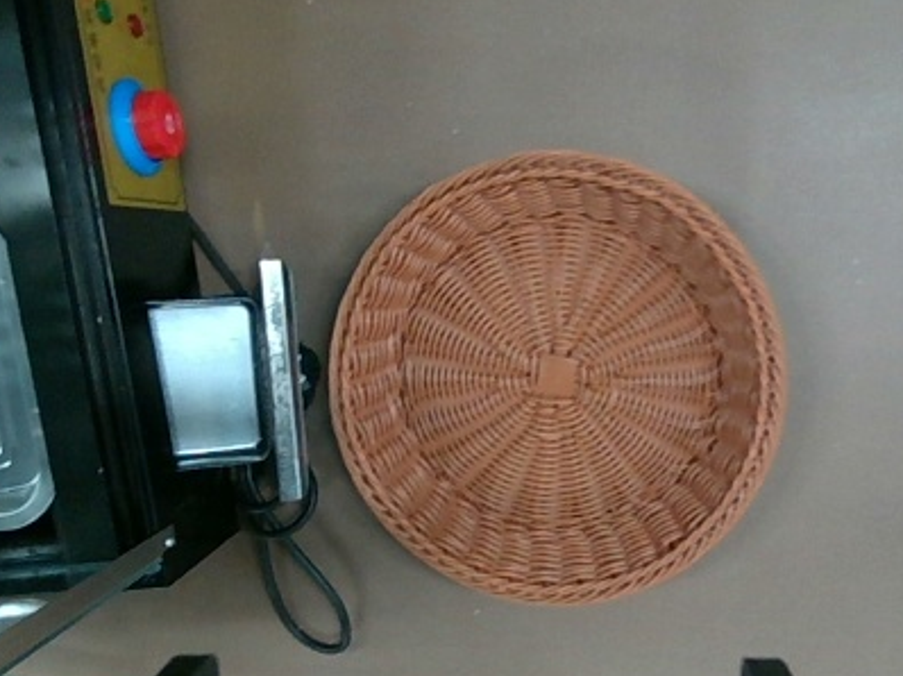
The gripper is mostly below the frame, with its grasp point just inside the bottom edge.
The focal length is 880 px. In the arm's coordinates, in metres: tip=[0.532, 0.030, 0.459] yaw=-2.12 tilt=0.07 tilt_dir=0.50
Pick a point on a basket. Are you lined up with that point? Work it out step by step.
Basket: at (559, 375)
Where the gripper would land: (573, 382)
Gap right in the image ~ -0.010 m
Gap up in the image ~ 0.005 m
Image right, in the arm's axes = (cos(yaw), sin(yaw)) = (cos(-2.12), sin(-2.12)) = (-0.522, -0.853)
Image up, in the arm's axes = (-sin(yaw), cos(yaw)) = (0.853, -0.522)
Move = gap right * image right + gap up * image up = -0.010 * (-0.522, -0.853) + 0.005 * (0.853, -0.522) = (0.009, 0.006) m
New position = tip + move = (0.532, 0.030) + (0.009, 0.006) = (0.541, 0.036) m
Length of the move = sqrt(0.009**2 + 0.006**2) = 0.011 m
Lined up (within 0.02 m)? 0.011 < 0.02, so yes
